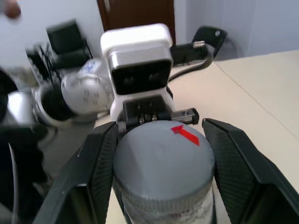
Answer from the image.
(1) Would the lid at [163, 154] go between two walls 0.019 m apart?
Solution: no
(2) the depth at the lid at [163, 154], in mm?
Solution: Maybe 82 mm.
